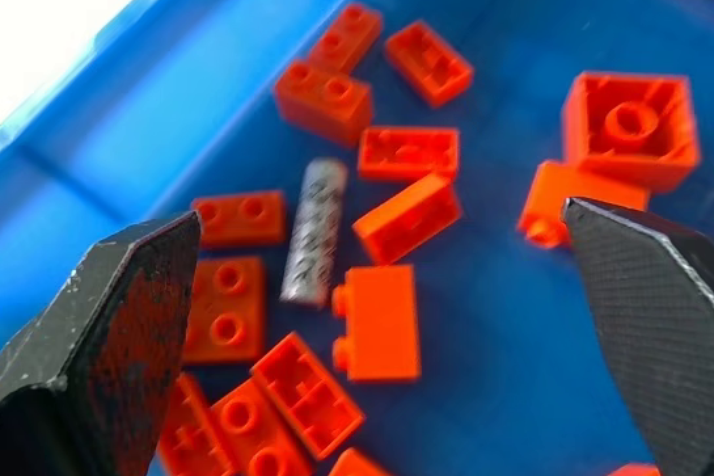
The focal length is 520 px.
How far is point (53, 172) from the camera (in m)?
0.142
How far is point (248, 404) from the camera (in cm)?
13.3
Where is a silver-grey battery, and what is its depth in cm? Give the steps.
Location: (309, 262)
Edges: (302, 305), (326, 159)
Apparent size = sqrt((326 - 302)**2 + (305 - 159)**2) = 148 px
Physical size ~ 4.6 cm
Depth = focal length * physical size / apparent size = 520 * 4.6 / 148 = 16.2 cm
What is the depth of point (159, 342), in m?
0.078
